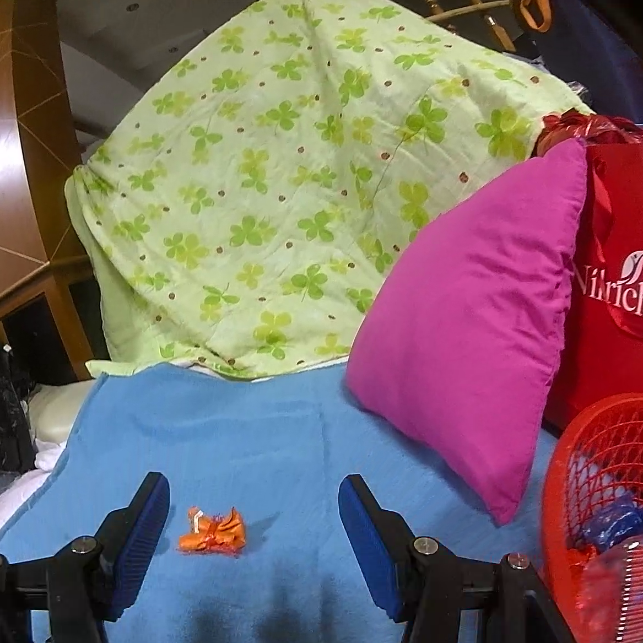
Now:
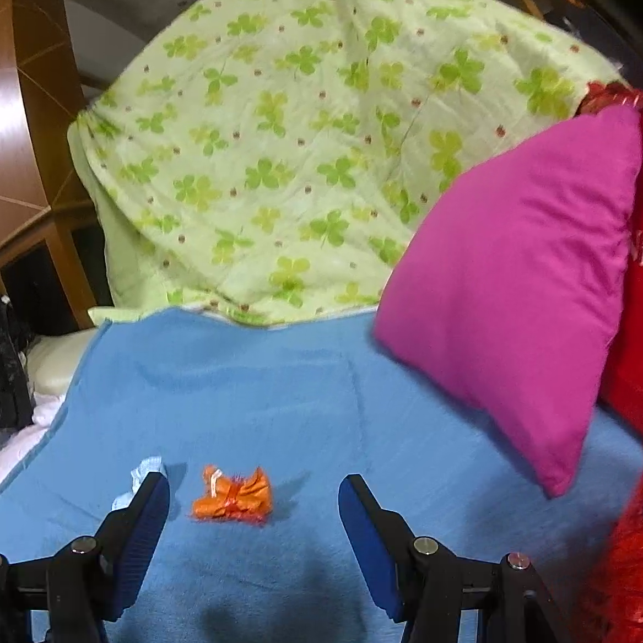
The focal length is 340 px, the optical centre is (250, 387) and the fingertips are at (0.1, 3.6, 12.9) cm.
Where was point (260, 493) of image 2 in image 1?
[235, 530]
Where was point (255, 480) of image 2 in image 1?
[230, 518]
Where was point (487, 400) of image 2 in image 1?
[436, 443]
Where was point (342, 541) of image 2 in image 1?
[304, 566]
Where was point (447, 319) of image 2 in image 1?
[401, 370]
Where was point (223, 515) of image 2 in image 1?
[204, 548]
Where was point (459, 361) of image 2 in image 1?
[412, 409]
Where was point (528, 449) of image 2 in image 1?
[475, 484]
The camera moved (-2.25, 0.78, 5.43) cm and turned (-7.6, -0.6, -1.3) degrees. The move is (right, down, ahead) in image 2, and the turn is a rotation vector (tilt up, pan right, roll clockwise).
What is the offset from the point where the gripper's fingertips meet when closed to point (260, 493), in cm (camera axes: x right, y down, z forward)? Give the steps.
Same point in image 1: (235, 530)
Lens distortion: too large to triangulate
Estimated depth ≈ 27.5 cm
Right of the camera ≈ 0.8 cm
Down from the camera ≈ 8.9 cm
Offset = (right, down, depth) - fingertips = (0.8, 8.9, 27.5) - (0.1, 3.6, 12.9) = (0.7, 5.3, 14.6) cm
If I closed now, would that point be between the fingertips? no
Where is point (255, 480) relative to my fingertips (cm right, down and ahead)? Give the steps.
Same point in image 1: (230, 518)
Lens distortion: too large to triangulate
Estimated depth ≈ 27.8 cm
Right of the camera ≈ 0.4 cm
Down from the camera ≈ 7.8 cm
Offset = (right, down, depth) - fingertips = (0.4, 7.8, 27.8) - (0.1, 3.6, 12.9) = (0.3, 4.2, 14.9) cm
If I closed now, would that point be between the fingertips? no
